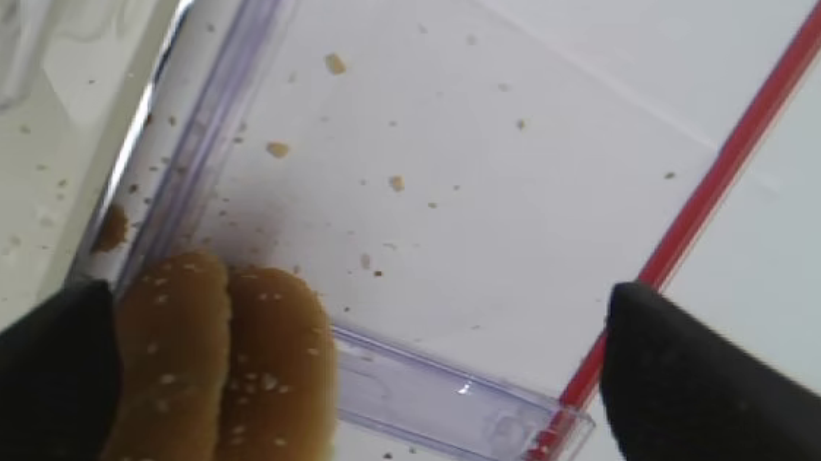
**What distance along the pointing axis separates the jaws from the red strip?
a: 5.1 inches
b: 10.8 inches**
a

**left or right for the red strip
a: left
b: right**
b

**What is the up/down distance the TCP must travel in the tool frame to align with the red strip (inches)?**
up by 0.4 inches

